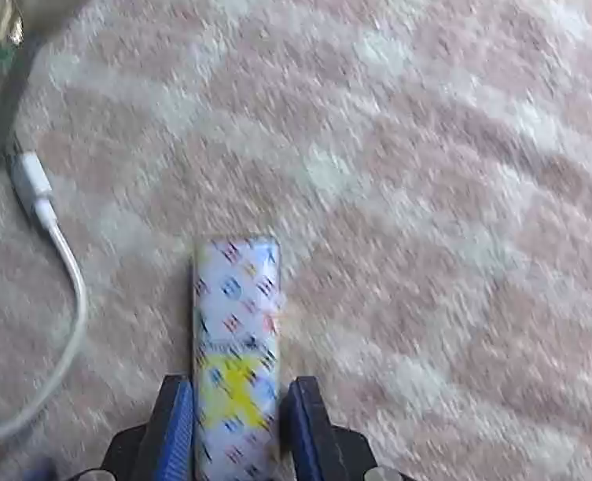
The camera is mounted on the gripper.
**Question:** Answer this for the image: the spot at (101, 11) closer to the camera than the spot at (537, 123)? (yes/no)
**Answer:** No

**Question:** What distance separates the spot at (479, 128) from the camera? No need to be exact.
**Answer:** 12 cm

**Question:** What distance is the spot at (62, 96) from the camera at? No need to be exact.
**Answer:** 14 cm

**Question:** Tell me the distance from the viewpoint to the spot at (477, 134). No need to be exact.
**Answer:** 12 cm

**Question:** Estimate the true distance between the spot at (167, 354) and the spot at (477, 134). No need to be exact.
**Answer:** 10 cm

